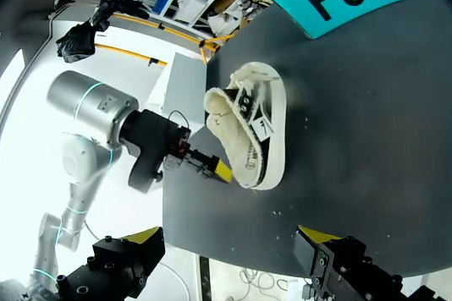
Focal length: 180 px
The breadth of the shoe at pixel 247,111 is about 13.6 cm.
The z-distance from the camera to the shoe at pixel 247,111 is 26.4 cm.
